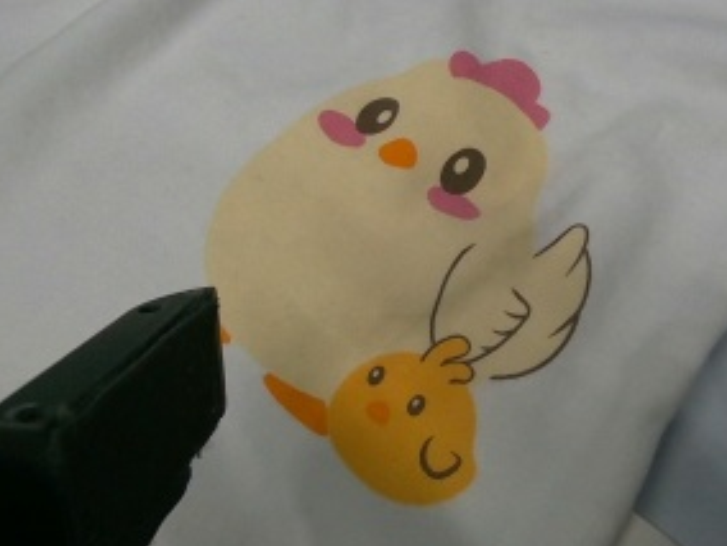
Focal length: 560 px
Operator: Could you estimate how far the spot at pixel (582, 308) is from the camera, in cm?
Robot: 11.4 cm
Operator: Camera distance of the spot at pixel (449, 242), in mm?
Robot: 127 mm
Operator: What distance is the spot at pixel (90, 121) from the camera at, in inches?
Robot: 6.5 in
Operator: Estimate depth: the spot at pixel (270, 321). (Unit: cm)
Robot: 12.7 cm
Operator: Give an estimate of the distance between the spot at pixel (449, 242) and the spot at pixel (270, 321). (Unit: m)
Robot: 0.044 m
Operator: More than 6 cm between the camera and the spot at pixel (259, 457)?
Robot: Yes
